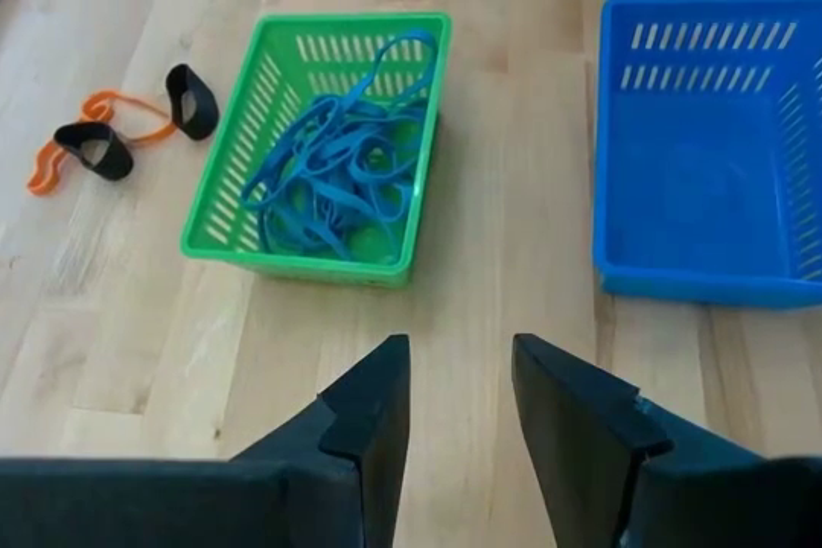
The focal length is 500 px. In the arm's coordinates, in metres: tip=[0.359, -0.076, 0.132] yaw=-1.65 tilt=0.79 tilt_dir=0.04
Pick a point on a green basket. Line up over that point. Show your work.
Green basket: pixel (215, 229)
Spot straight below the gripper: (471, 439)
Offset right in the picture ≈ -0.123 m
Offset up in the picture ≈ 0.099 m
Picture right, in the arm's axes = (cos(yaw), sin(yaw)) = (cos(-1.65), sin(-1.65)) = (-0.079, -0.997)
Picture up, in the arm's axes = (-sin(yaw), cos(yaw)) = (0.997, -0.079)
Move = offset right × picture right + offset up × picture up = -0.123 × (-0.079, -0.997) + 0.099 × (0.997, -0.079) = (0.108, 0.115) m
New position = tip + move = (0.359, -0.076) + (0.108, 0.115) = (0.467, 0.039) m
Length of the move = √(0.108² + 0.115²) = 0.158 m
Lined up already (within 0.02 m)? 0.158 ≥ 0.02, so no
